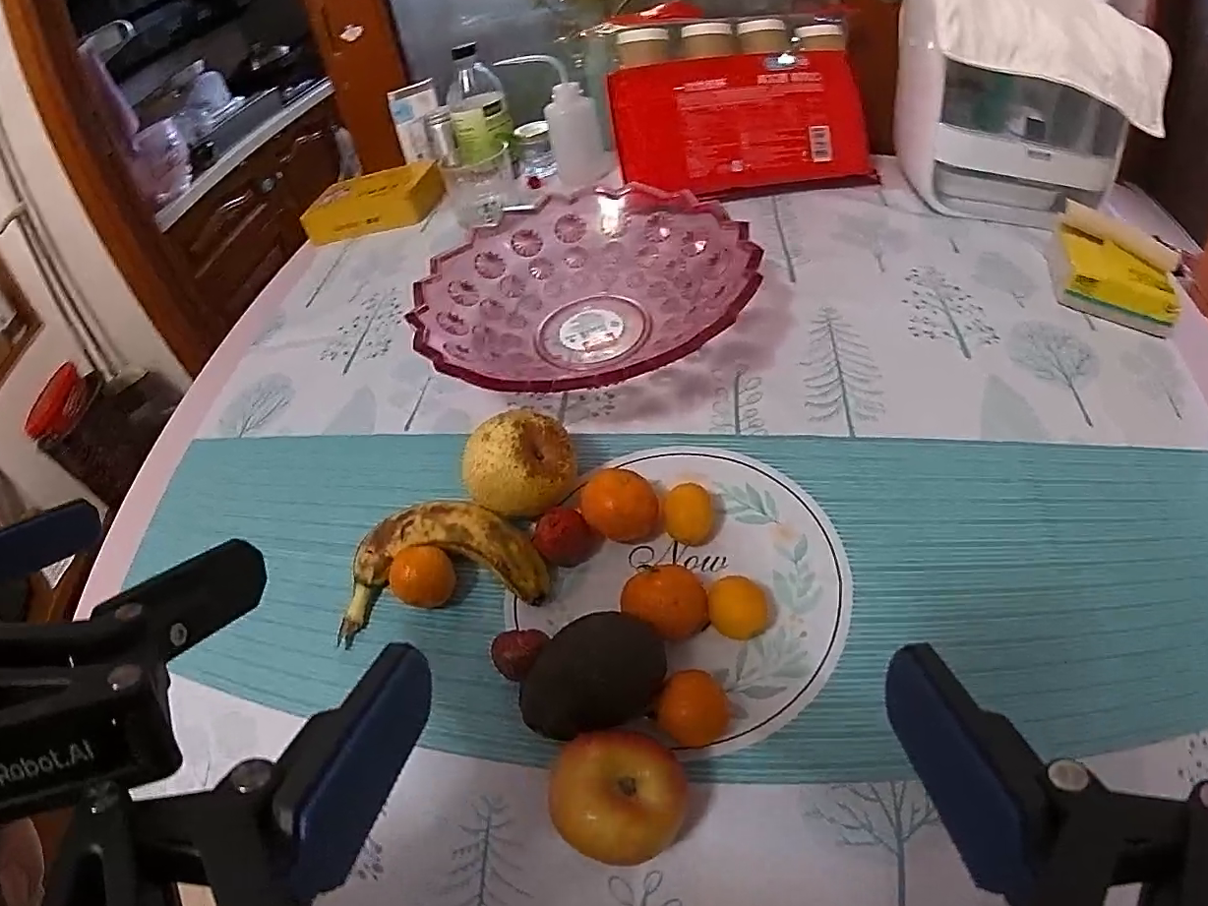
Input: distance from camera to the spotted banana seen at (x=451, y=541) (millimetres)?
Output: Approximately 354 mm.
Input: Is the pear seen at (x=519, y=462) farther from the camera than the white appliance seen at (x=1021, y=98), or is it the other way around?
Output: The farther one is the white appliance.
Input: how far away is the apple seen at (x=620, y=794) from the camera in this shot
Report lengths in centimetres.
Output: About 23 cm from the camera.
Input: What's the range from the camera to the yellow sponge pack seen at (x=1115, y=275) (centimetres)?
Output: Looks like 43 cm.
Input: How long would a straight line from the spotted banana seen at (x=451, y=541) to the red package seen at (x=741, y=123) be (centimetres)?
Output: Straight line: 50 cm.
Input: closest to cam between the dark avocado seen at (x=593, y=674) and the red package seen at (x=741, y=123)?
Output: The dark avocado sits closer.
